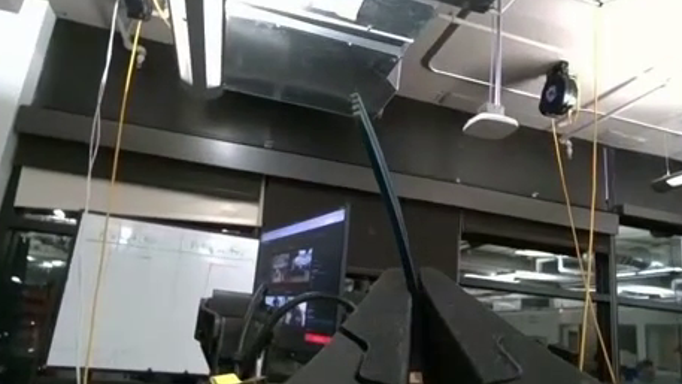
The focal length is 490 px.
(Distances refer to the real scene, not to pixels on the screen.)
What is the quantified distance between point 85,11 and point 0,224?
1486 mm

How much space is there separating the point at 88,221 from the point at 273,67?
1.506 metres

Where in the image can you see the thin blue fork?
(390,197)

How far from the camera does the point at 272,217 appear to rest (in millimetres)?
3458

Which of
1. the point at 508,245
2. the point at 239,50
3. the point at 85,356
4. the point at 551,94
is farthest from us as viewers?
the point at 508,245

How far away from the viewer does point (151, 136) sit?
10.940 ft

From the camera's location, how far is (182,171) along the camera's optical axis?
11.220 feet

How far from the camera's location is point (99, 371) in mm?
2850

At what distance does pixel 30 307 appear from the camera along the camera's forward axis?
311.8 cm

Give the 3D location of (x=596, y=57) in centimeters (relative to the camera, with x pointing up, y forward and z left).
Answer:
(85.9, 301.6, -163.3)

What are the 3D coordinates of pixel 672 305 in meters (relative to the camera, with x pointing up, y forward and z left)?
(-1.016, 4.123, -2.970)

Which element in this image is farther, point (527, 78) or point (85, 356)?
point (527, 78)

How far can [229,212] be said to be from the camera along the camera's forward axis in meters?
3.442

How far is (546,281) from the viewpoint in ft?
12.478

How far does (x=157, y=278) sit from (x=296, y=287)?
7.047 feet

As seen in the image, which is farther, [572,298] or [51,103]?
[572,298]

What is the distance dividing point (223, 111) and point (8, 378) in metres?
2.132

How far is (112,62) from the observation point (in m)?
3.412
